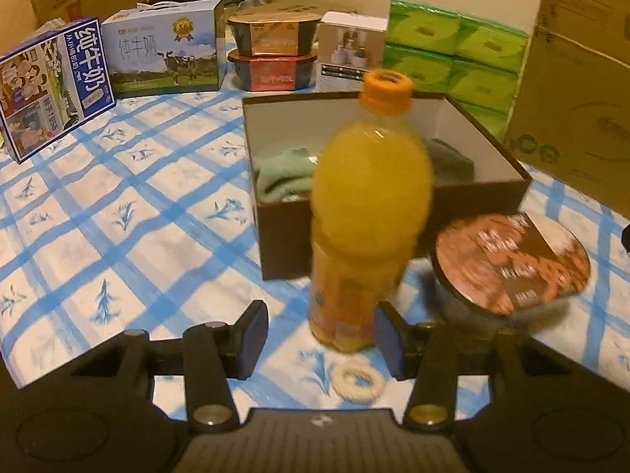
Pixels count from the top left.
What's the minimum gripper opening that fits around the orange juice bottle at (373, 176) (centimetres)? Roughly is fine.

9 cm

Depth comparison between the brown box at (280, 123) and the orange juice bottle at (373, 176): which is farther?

The brown box

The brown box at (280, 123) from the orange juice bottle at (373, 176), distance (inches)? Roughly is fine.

14 in

